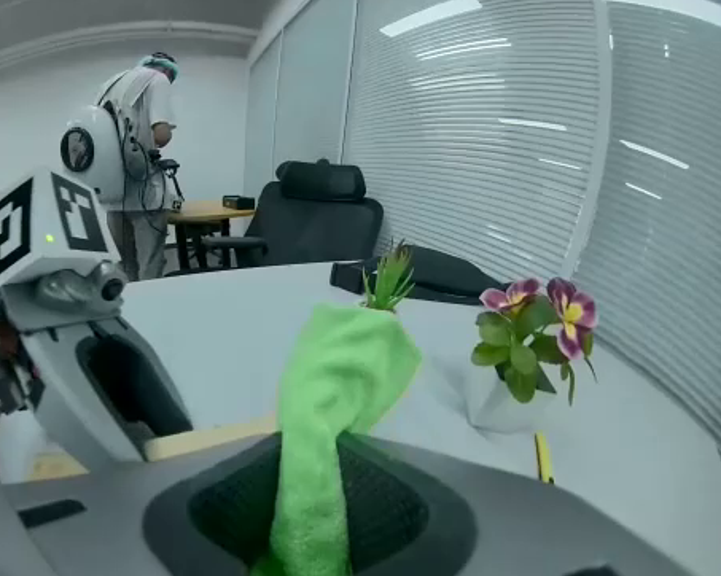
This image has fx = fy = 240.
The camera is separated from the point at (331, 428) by 9.6 centimetres.
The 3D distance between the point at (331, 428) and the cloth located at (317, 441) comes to 0.9 centimetres.
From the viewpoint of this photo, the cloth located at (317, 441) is 8.9 centimetres away.
